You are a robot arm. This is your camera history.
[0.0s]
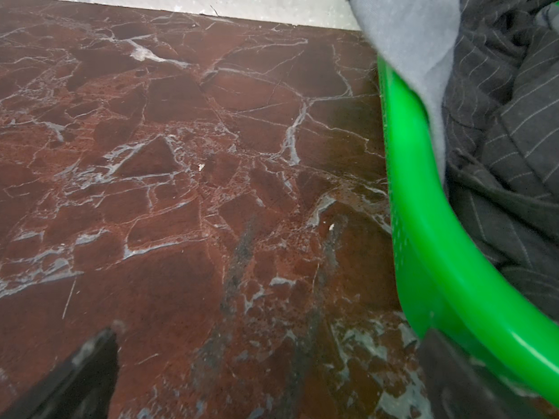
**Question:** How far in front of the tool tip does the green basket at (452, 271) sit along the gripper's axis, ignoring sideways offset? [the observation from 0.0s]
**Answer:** 0.7 cm

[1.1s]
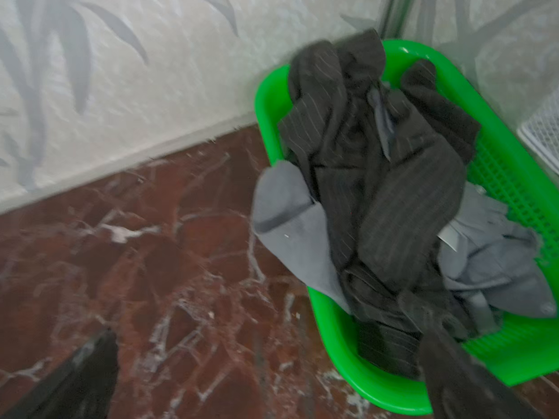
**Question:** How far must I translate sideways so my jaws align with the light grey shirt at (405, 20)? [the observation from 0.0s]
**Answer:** 6.4 cm to the right

